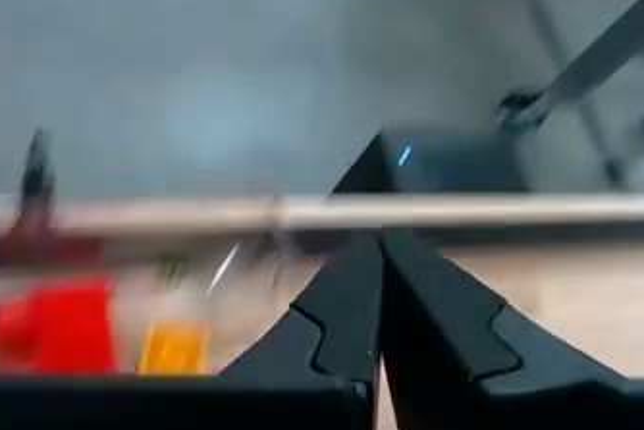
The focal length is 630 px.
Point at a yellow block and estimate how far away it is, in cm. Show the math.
Location: (170, 348)
Opposite edges: (141, 348), (207, 348)
Apparent size = 207 - 141 = 66 px
Actual size ≈ 3.4 cm
Depth = focal length × actual size / apparent size = 630 × 3.4 / 66 = 32.5 cm
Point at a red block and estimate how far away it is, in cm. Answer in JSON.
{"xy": [53, 326], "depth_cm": 30.5}
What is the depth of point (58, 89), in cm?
134.6
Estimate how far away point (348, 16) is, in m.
1.797
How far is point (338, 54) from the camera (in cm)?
170.1
